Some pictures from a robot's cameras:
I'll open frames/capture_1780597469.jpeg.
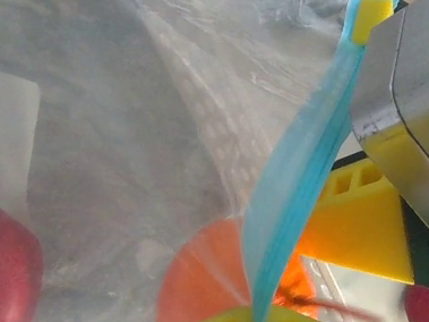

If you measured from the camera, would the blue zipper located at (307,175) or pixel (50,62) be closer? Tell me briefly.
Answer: The blue zipper located at (307,175), I think.
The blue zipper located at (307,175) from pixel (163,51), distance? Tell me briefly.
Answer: Around 214 mm, point to point.
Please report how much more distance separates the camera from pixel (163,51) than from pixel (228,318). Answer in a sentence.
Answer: Pixel (163,51) sits 199 mm further back.
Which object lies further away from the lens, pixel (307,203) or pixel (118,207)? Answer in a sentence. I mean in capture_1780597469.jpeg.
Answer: Pixel (118,207) is deeper.
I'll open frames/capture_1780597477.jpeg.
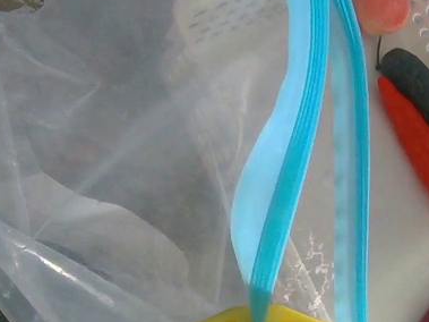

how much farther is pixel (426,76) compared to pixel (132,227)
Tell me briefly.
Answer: Just about 68 mm.
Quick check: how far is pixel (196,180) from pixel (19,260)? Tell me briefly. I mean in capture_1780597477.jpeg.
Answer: 119 mm
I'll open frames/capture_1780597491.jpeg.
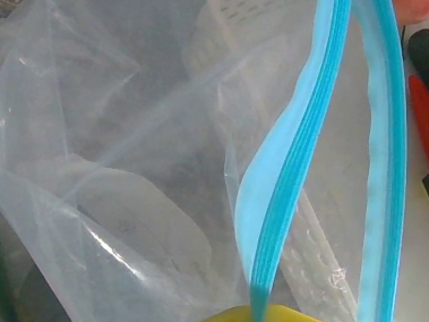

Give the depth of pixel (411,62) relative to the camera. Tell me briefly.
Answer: Somewhere near 367 mm.
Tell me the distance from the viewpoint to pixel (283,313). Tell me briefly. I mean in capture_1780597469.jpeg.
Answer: 83 mm.
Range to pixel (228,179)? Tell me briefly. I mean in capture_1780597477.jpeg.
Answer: About 318 mm.
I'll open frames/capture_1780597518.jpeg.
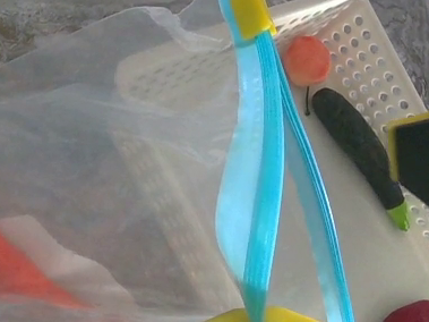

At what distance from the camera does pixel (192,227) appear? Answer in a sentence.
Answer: It's about 345 mm away.
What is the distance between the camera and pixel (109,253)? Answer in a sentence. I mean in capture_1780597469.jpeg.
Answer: Pixel (109,253) sits about 259 mm away.
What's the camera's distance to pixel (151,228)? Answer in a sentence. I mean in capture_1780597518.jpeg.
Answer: I'd say 342 mm.
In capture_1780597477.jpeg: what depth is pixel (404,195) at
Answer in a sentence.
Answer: The depth is 372 mm.
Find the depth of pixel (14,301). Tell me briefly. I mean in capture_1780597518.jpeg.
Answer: Estimated at 291 mm.
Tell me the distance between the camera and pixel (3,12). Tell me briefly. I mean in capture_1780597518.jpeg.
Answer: Depth: 335 mm.
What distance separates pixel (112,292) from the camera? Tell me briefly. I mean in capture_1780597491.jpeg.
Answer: 273 mm or so.
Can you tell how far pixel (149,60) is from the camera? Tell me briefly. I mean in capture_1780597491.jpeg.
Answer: 292 mm.
